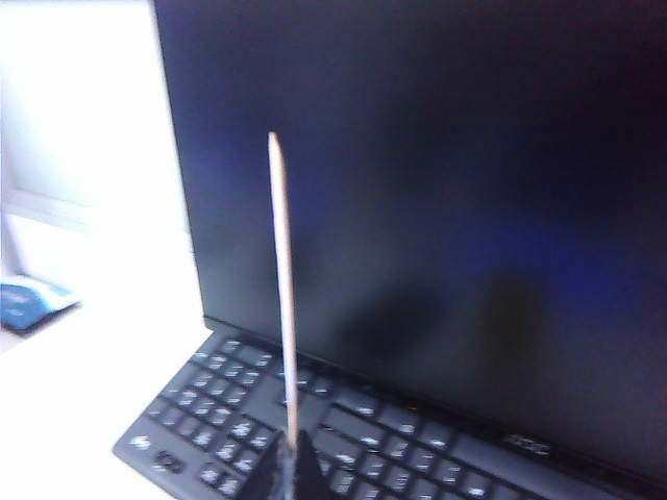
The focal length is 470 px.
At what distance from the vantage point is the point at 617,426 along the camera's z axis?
26.3cm

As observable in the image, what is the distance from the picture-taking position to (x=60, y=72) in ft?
1.714

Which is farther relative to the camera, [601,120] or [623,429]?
[623,429]

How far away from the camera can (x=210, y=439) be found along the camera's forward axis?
1.243ft

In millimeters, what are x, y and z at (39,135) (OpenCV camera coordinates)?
(-371, -139, 587)

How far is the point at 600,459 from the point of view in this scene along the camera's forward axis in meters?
0.278

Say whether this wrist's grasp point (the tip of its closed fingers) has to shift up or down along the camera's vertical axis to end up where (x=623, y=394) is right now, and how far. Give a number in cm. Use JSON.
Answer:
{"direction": "down", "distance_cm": 4.0}

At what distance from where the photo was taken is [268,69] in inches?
10.87

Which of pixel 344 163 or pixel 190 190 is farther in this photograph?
pixel 190 190

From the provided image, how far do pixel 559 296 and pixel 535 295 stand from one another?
12 mm

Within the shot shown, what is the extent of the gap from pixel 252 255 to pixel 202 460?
0.163m

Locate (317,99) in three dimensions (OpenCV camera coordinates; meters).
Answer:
(-0.013, -0.084, 0.268)

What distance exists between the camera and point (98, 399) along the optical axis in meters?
0.455

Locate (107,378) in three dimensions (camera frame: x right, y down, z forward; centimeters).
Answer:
(-23.3, 13.1, 47.9)

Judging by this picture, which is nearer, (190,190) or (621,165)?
(621,165)

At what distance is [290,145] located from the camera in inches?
11.53

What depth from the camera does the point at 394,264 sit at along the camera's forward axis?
29.2cm

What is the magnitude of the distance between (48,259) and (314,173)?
56.6cm

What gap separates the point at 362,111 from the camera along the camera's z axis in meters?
0.257

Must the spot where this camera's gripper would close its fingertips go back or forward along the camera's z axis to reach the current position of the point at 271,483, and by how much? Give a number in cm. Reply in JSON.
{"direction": "back", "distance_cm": 1.8}

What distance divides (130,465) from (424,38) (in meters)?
0.376

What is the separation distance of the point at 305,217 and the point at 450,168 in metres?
0.106

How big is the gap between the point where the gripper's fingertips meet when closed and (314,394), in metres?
0.309

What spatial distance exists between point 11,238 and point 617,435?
78.2cm

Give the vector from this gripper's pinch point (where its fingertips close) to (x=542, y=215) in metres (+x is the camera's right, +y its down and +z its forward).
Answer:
(0.108, -0.053, 0.137)

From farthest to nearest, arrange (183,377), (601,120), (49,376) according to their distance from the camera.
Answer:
(49,376) > (183,377) > (601,120)

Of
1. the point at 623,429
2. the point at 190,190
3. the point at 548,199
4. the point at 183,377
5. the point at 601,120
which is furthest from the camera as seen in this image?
the point at 183,377
